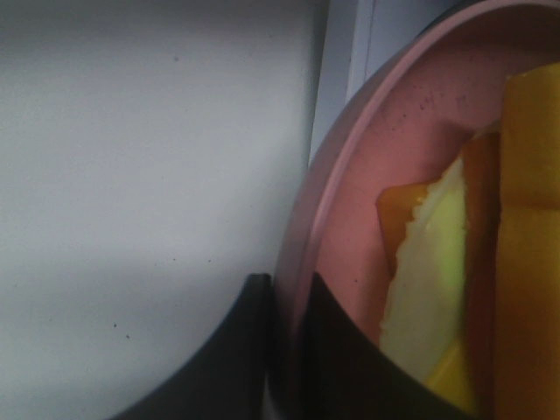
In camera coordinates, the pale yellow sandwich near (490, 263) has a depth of 13.1 cm.
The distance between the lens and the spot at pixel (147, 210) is 20.3 cm.
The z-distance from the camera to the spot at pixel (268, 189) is 23.0 cm.
